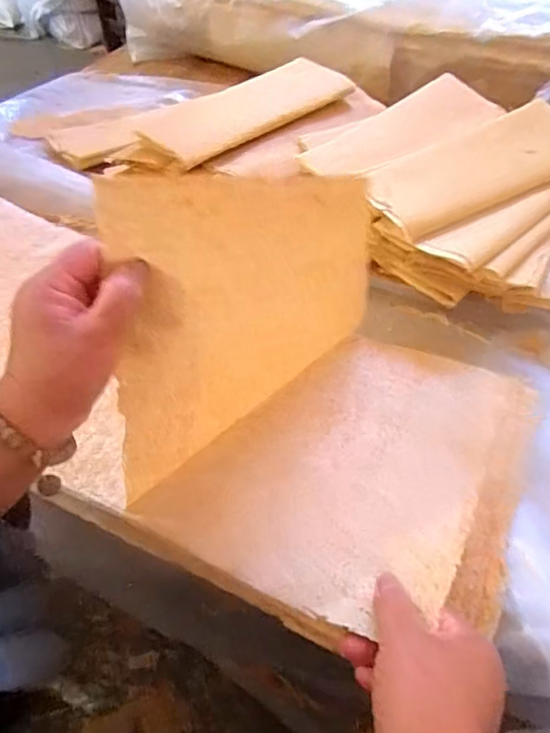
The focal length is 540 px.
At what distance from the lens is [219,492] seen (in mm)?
421

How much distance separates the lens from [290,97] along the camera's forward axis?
26.60 inches

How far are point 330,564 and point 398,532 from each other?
5.6 cm

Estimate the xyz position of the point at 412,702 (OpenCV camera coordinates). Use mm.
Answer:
(69, 170, 273)

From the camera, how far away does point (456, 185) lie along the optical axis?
0.567 meters

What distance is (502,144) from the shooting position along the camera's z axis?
0.594 metres

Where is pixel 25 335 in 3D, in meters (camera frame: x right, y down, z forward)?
(-0.143, -0.018, 0.308)

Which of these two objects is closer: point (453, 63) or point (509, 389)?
point (509, 389)

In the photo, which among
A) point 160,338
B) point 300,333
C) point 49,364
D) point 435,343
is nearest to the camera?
point 49,364

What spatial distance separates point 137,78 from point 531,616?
0.947 meters

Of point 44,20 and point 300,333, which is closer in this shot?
point 300,333

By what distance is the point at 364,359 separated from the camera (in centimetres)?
51.7

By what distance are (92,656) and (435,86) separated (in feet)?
2.972

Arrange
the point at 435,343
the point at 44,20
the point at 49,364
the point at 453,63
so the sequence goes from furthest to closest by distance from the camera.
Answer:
the point at 44,20
the point at 453,63
the point at 435,343
the point at 49,364

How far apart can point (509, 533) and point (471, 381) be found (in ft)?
0.468

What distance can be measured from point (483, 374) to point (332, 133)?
1.121 ft

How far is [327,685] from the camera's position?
0.589 meters

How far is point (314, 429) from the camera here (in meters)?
0.461

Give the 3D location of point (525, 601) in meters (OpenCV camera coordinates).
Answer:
(0.174, 0.164, 0.375)

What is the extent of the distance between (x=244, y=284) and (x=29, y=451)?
0.615ft

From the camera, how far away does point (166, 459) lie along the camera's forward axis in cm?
40.9

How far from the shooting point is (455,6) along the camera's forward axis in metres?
0.809
